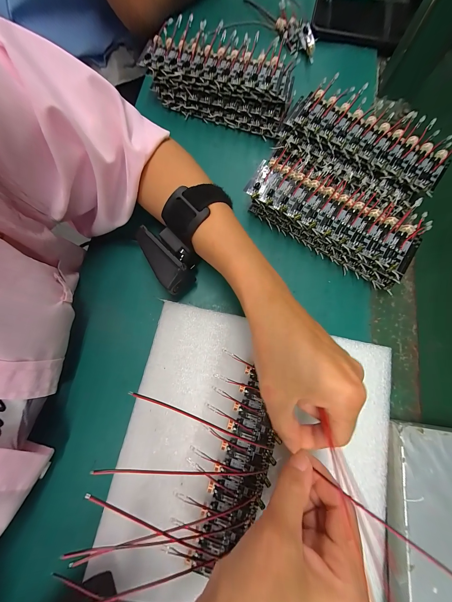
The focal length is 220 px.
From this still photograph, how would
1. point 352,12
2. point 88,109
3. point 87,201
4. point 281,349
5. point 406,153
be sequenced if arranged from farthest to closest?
point 352,12, point 406,153, point 87,201, point 88,109, point 281,349

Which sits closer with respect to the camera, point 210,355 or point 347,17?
point 210,355

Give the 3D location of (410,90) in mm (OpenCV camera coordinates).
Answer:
(238, -272, 282)

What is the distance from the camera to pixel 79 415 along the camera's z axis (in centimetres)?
20.6

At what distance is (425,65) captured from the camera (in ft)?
0.841

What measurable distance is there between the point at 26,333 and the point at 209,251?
0.145m

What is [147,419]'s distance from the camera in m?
0.191

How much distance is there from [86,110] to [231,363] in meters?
0.224

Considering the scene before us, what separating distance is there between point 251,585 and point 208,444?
0.088 m

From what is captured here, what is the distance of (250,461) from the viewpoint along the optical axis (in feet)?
0.589

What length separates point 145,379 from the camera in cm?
19.9

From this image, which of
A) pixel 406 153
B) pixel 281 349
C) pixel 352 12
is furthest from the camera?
pixel 352 12

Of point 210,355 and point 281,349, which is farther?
point 210,355

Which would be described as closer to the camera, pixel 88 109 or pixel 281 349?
pixel 281 349

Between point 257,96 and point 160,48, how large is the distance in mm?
130

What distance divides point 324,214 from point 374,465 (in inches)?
8.79

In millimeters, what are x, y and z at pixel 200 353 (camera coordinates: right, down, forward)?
(-23, 49, 204)

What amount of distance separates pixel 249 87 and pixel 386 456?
1.272 ft

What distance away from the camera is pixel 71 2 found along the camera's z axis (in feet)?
1.171

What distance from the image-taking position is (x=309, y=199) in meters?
0.213

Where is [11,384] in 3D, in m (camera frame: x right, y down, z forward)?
(-0.152, 0.059, 0.155)

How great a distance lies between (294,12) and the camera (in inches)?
12.37

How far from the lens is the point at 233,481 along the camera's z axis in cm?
17.6
